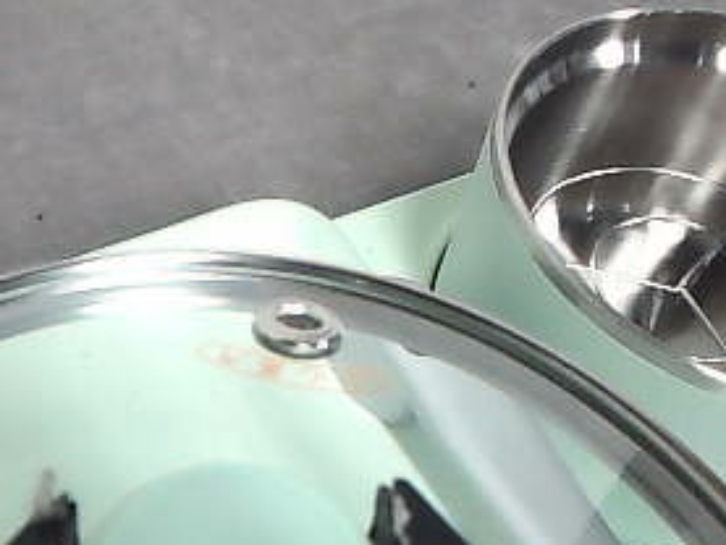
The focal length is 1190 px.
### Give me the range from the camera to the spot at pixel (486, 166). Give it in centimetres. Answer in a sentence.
The range from the camera to the spot at pixel (486, 166) is 36.9 centimetres.

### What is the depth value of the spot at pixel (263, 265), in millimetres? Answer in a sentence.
In camera coordinates, the spot at pixel (263, 265) has a depth of 198 millimetres.

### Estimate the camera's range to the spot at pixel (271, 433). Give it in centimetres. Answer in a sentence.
In this image, the depth of the spot at pixel (271, 433) is roughly 17.9 centimetres.

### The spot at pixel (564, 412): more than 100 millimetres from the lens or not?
yes

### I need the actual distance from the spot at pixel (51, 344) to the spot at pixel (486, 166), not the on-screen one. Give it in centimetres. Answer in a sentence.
Measured in 3D, the distance from the spot at pixel (51, 344) to the spot at pixel (486, 166) is 21.2 centimetres.

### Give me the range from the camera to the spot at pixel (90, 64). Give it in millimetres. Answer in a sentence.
The distance from the camera to the spot at pixel (90, 64) is 544 millimetres.

